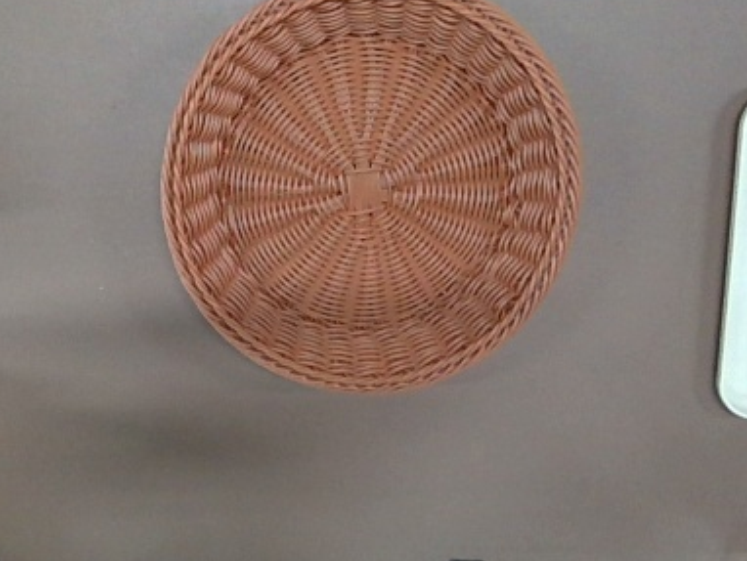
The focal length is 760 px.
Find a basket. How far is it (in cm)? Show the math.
Position in the image: (374, 161)
Endpoints: (163, 180), (579, 180)
Size in the image = 579 - 163 = 416 px
True size ≈ 28.8 cm
Depth = focal length × true size / size in the image = 760 × 28.8 / 416 = 52.6 cm
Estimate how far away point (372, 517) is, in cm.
65.7
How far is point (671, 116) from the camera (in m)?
0.565
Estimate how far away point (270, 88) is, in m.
0.553
